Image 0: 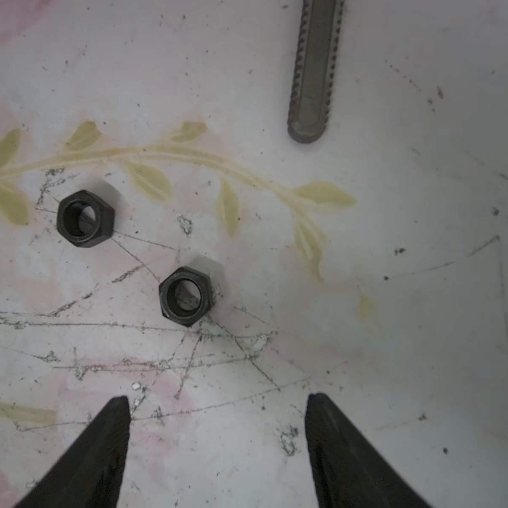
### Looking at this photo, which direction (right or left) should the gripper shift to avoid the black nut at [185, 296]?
right

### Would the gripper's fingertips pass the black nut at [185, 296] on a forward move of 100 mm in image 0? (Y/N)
Y

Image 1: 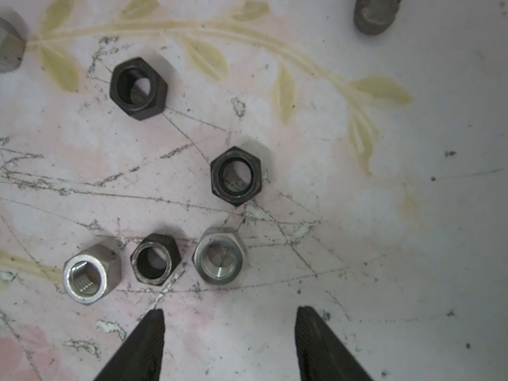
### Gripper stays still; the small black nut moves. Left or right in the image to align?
right

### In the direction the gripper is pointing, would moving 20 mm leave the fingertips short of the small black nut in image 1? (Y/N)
Y

